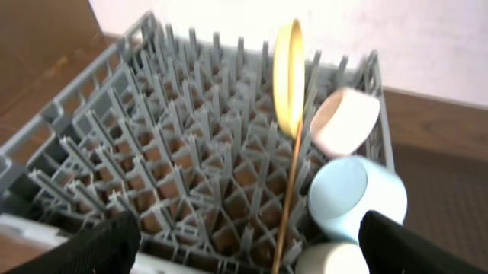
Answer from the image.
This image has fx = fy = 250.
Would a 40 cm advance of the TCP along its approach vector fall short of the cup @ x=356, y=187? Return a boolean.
False
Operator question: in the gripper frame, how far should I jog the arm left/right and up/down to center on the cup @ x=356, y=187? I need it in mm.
126 mm to the right, then 104 mm down
